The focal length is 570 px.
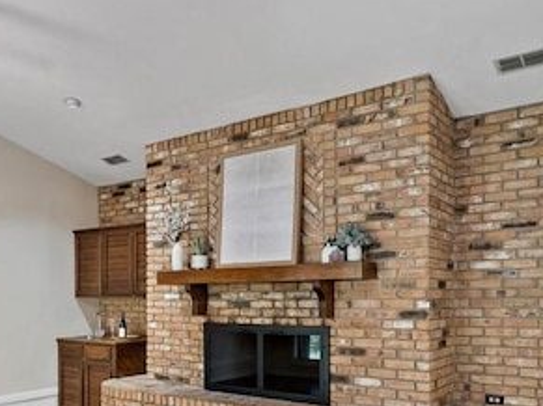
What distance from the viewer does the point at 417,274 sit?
405 cm

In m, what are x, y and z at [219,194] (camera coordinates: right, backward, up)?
(-0.47, -4.96, 0.06)

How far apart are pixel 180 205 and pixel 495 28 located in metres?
2.73

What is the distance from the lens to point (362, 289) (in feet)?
13.8

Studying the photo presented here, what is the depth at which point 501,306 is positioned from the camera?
434cm

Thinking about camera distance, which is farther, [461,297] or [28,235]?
[28,235]

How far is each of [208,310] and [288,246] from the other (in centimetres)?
100

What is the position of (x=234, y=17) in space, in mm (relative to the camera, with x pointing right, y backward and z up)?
(-259, -3685, 1135)

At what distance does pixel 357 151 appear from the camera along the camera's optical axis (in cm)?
438

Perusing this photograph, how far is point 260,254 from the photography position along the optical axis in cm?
457

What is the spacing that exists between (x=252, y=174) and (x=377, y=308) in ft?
4.83

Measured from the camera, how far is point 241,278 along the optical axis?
14.5 feet

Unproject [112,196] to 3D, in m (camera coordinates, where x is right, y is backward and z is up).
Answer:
(-1.92, -6.64, 0.08)

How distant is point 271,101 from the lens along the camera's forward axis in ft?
15.1

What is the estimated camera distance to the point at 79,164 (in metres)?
6.18

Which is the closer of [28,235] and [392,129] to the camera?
[392,129]

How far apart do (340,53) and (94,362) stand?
151 inches

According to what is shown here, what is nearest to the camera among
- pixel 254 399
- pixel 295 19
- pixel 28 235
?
pixel 295 19

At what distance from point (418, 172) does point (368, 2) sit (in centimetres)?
120

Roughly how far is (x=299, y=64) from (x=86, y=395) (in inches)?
154

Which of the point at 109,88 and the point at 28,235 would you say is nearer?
the point at 109,88

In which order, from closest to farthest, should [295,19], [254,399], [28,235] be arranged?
[295,19]
[254,399]
[28,235]

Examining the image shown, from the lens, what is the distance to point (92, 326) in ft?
21.3
